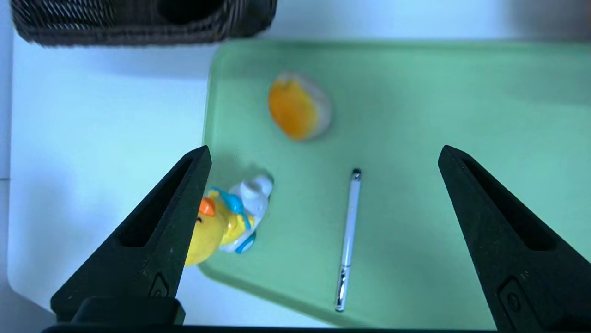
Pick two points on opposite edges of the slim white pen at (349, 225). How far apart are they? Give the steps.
Real span ≈ 13.6 cm
Endpoints: (339, 310), (357, 169)
Span in pixels = √((357 − 339)² + (310 − 169)²) = 142 px
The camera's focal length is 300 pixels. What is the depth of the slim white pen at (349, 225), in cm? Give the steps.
Depth = focal length × real span / span in pixels = 300 × 13.6 / 142 = 28.7 cm
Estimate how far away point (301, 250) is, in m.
0.306
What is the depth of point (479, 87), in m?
0.239
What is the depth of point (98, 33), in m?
0.268
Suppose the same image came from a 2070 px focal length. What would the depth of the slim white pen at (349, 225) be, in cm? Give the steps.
Depth = focal length × real span / span in pixels = 2070 × 13.6 / 142 = 198.3 cm
